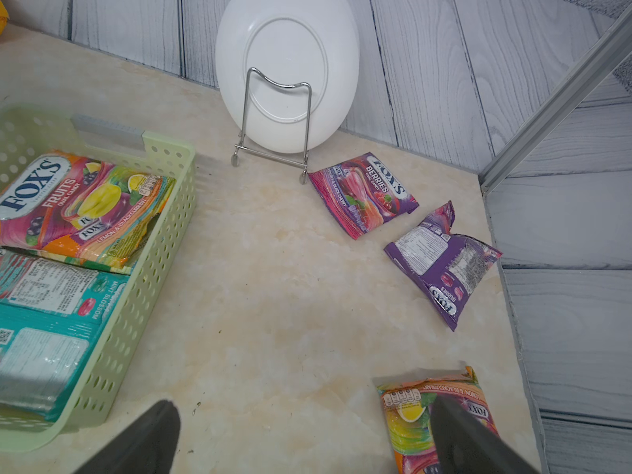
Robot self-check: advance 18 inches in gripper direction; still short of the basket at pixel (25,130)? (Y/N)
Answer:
N
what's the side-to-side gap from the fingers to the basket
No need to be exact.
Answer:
My estimate is 13 inches to the left.
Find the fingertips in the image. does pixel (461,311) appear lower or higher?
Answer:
Pixel (461,311) is higher in the image.
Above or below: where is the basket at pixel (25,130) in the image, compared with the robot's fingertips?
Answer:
In the image, the basket at pixel (25,130) is above the robot's fingertips.
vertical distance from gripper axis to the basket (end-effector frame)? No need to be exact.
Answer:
Approximately 3 inches up.
